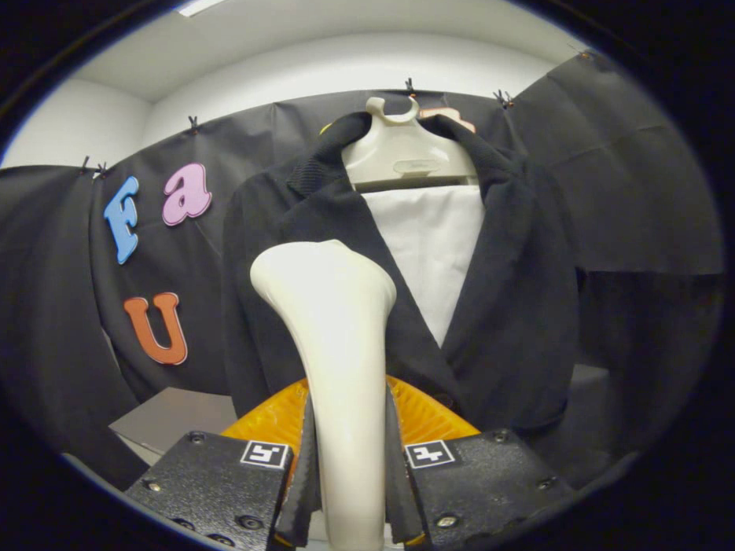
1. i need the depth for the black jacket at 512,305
Around 19.5 cm.
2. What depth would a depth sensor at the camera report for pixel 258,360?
Around 18.8 cm.
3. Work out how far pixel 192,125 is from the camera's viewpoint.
Around 57.1 cm.
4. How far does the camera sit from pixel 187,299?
Around 63.0 cm.
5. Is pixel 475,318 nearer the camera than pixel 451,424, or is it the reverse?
Pixel 451,424.
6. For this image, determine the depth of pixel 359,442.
Around 8.7 cm.
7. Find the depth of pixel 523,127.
Around 61.3 cm.
